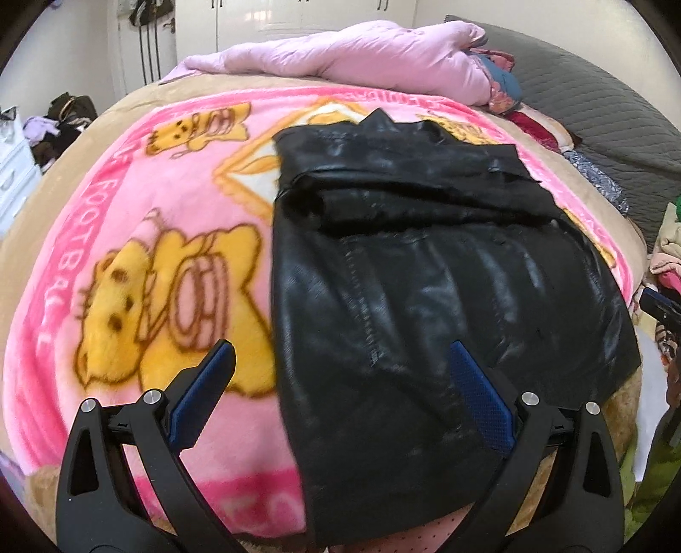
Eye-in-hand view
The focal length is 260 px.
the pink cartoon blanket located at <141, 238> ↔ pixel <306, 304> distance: 18.8 cm
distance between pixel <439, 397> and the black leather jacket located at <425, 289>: 8.5 cm
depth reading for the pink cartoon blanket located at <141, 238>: 20.7 cm
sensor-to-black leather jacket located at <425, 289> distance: 20.1 cm
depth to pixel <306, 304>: 17.9 cm
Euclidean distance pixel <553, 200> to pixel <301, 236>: 37.9 cm
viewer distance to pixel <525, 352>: 18.0 cm
